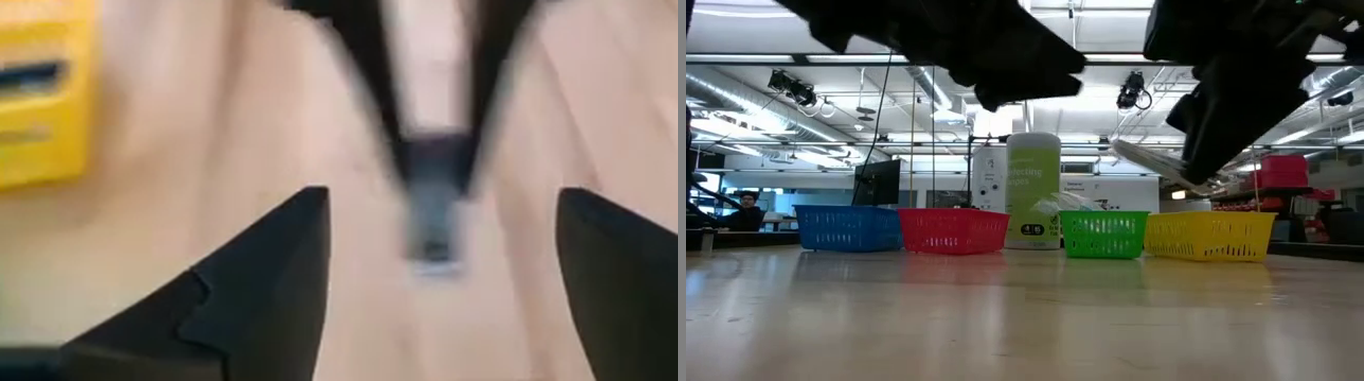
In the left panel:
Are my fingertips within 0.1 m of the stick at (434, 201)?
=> Yes
